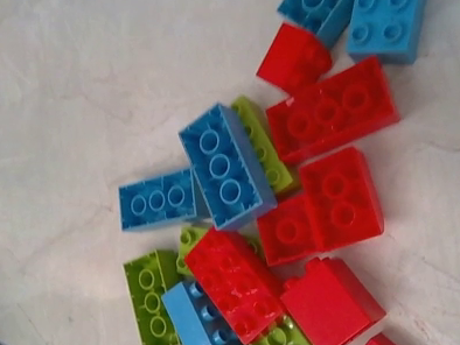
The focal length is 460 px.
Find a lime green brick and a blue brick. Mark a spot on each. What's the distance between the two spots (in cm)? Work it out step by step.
Lime green brick: pixel (152, 274), depth: about 30.0 cm
Blue brick: pixel (229, 173), depth: about 24.8 cm
Gap across the image: about 7.7 cm
Depth gap = 30.0 - 24.8 = 5.2 cm
Total distance = sqrt(gap across the image^2 + depth gap^2) = sqrt(7.7^2 + 5.2^2) = 9.3 cm
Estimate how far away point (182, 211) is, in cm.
29.9
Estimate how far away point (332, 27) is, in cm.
24.5
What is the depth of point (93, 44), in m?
0.367
